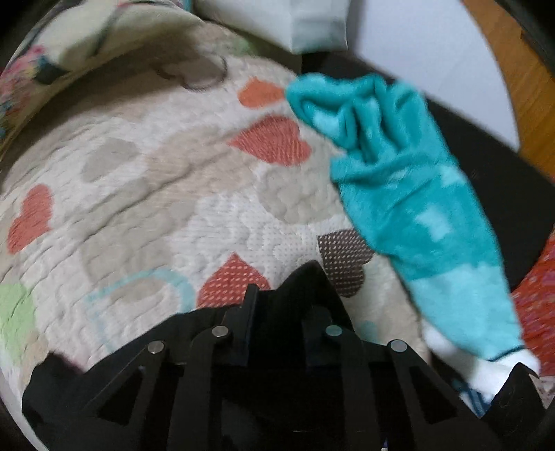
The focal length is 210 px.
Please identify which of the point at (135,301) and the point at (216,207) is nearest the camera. point at (135,301)
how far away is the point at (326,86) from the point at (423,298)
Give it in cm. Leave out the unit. 29.4
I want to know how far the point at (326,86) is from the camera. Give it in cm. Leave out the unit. 23.9
